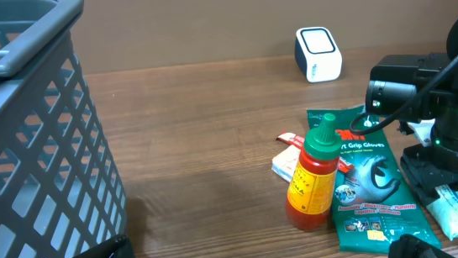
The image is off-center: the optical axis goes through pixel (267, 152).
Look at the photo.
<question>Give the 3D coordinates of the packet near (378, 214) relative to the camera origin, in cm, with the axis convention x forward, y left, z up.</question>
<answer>(38.5, -15.8, -8.8)</answer>
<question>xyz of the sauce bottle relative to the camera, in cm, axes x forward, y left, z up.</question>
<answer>(32.2, -5.2, -4.3)</answer>
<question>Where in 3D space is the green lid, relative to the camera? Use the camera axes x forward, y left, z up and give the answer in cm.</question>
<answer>(28.8, -5.8, 1.3)</answer>
